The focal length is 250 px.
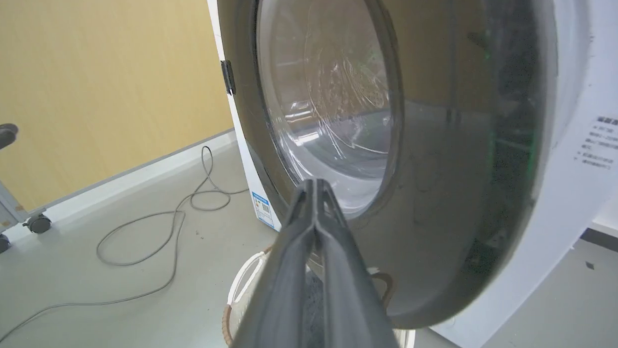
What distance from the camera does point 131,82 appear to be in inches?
33.61

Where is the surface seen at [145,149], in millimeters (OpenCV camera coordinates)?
(-654, -98, 972)

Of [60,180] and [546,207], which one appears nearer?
[546,207]

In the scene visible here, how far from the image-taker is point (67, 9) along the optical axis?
0.663 m

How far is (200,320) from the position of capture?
55.2 cm

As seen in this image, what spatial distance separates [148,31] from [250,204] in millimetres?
699

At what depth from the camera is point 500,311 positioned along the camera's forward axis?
1.176ft

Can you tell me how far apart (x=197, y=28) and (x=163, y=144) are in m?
0.480

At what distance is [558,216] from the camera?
25.2 cm

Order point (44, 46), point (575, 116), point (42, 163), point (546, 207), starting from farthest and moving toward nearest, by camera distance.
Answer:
1. point (42, 163)
2. point (44, 46)
3. point (546, 207)
4. point (575, 116)

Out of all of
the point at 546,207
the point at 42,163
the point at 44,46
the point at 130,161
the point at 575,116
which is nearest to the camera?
the point at 575,116

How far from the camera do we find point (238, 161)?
1114 mm

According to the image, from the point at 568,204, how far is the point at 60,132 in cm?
120.0

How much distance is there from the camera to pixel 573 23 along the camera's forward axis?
187 mm

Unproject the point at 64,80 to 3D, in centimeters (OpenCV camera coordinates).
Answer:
(-75.2, -28.9, 72.2)

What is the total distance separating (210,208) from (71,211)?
514 mm

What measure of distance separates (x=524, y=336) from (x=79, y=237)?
124.8 centimetres

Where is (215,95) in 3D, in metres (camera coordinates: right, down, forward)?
(-0.419, -0.351, 1.098)

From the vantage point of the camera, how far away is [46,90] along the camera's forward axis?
699mm

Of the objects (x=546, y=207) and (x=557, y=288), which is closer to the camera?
(x=546, y=207)

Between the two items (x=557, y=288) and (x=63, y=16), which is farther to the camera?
(x=63, y=16)

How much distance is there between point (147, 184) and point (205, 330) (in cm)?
71.9

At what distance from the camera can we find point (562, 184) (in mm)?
236
